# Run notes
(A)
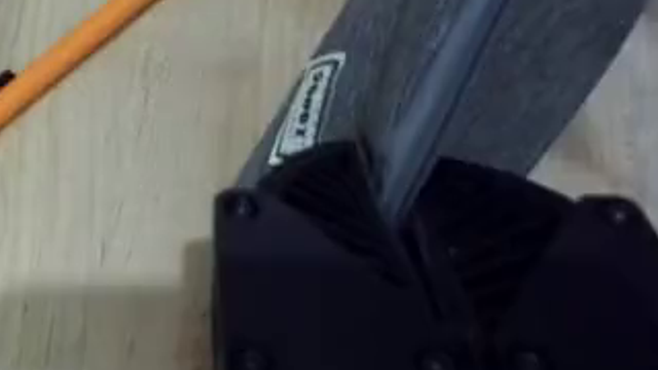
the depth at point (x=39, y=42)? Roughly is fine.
approximately 264 millimeters
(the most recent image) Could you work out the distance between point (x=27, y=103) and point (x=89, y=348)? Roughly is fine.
approximately 88 millimeters
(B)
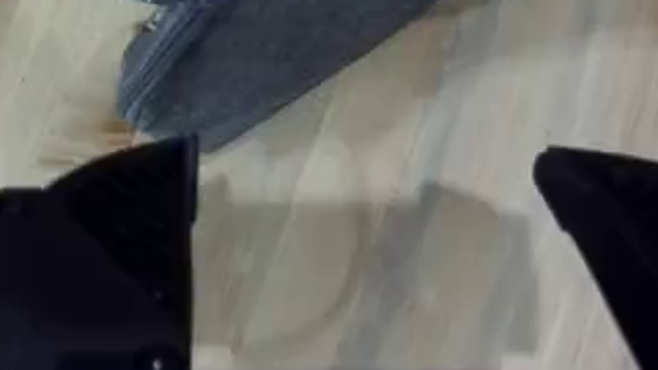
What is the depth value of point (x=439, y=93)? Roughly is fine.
approximately 406 millimeters
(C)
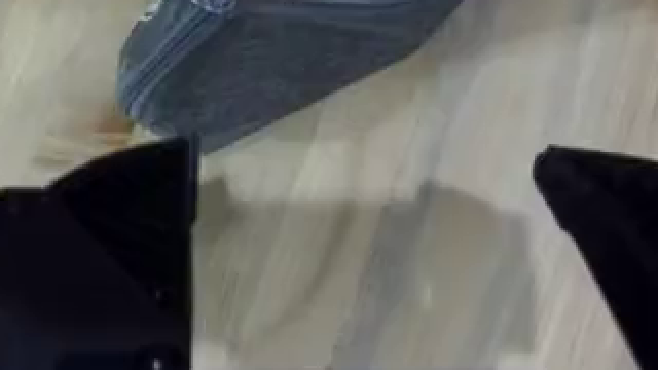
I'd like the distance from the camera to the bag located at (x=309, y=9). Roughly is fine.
approximately 330 millimeters
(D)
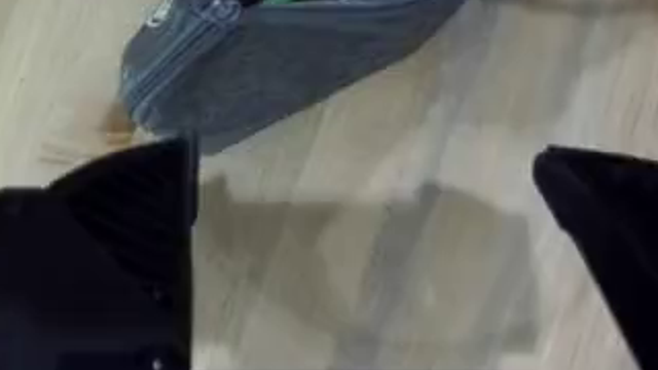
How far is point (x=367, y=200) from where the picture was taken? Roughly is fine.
approximately 398 millimeters
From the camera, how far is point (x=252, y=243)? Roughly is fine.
approximately 391 millimeters
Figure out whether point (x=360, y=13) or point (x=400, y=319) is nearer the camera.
point (x=360, y=13)
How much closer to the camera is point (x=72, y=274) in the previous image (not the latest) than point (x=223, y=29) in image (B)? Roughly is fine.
198 millimeters
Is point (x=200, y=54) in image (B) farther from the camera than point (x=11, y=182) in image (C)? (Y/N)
N
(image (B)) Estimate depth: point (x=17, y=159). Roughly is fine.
approximately 386 millimeters
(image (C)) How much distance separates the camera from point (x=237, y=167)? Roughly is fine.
approximately 394 millimeters
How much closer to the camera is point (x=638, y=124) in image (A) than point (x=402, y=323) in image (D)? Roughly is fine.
94 millimeters
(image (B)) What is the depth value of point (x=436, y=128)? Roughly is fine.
approximately 404 millimeters
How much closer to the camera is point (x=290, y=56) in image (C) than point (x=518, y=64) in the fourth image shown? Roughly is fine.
57 millimeters
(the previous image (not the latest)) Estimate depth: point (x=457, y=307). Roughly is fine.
approximately 396 millimeters
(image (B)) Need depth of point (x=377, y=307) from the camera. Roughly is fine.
approximately 393 millimeters
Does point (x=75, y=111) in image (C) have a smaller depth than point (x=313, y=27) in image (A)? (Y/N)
N
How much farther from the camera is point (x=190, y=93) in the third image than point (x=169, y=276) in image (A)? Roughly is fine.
86 millimeters
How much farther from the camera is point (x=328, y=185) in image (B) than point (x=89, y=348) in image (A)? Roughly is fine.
153 millimeters
